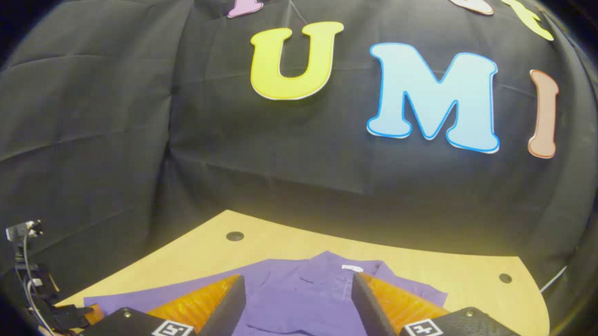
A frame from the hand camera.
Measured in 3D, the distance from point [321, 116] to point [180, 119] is 564 millimeters.
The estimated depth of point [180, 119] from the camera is 756 millimeters.
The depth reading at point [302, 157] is 603 millimeters.
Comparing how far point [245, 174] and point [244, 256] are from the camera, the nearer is point [244, 256].
